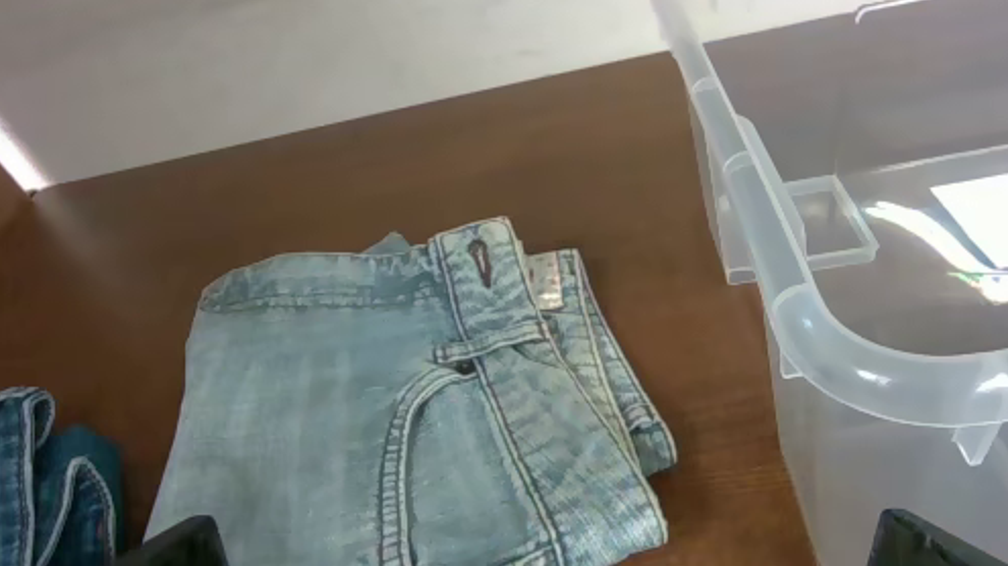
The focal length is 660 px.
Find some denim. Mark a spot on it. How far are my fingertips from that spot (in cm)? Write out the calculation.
Where the fingertips would meet: pixel (546, 550), depth ≈ 9.5 cm
Denim: pixel (404, 459), depth ≈ 26.8 cm
Forward = object depth − fingertip depth = 26.8 − 9.5 = 17.3 cm
Right of the fingertips ≈ -5.9 cm
Down from the fingertips ≈ 2.4 cm
Distance = √(forward² + right² + down²) = √(17.3² + (-5.9)² + 2.4²) = 18.4 cm
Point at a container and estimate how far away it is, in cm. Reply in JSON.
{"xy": [947, 98], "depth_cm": 34.6}
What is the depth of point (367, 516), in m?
0.248
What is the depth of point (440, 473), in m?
0.260
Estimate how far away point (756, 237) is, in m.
0.159
